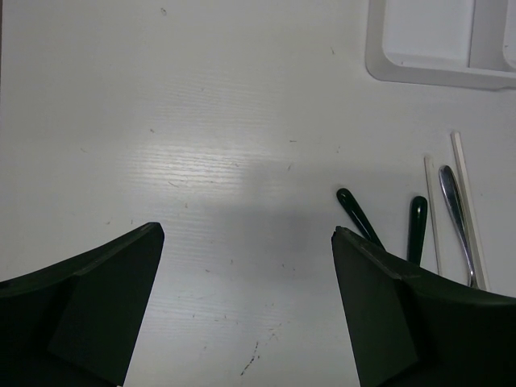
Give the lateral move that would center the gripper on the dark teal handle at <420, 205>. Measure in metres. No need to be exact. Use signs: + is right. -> 0.17
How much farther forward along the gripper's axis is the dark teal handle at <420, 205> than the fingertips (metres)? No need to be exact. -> 0.11
